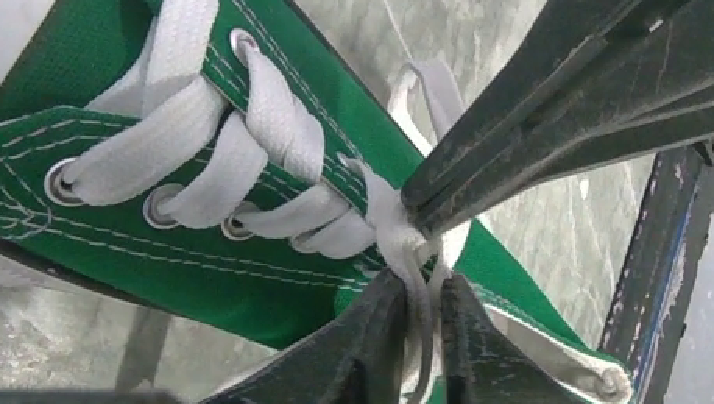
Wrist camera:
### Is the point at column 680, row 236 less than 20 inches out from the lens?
yes

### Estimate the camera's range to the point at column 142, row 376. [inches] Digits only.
7.3

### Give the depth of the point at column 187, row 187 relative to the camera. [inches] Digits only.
5.2

